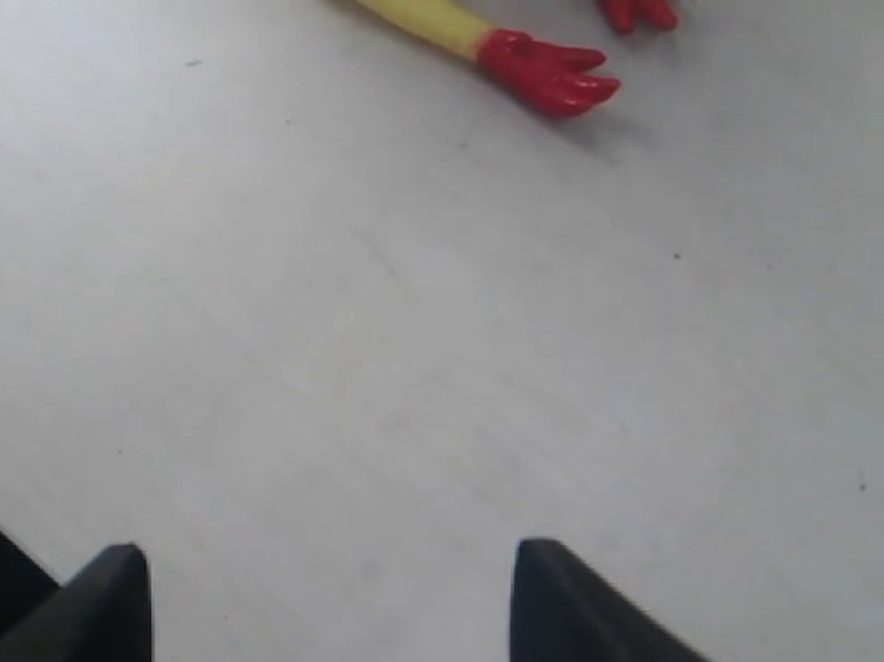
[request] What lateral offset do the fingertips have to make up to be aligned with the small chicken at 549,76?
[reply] right by 7.5 cm
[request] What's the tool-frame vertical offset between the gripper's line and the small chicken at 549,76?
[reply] up by 6.6 cm
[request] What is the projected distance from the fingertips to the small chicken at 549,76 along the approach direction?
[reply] 19.8 cm
